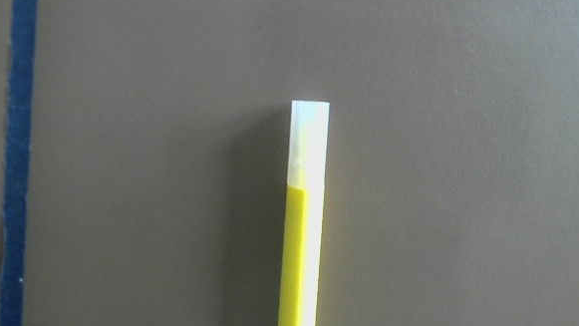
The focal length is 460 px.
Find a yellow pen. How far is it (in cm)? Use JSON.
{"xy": [309, 115], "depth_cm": 18.7}
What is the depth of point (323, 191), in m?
0.20
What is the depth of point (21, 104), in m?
0.19
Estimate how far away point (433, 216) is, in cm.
20.4
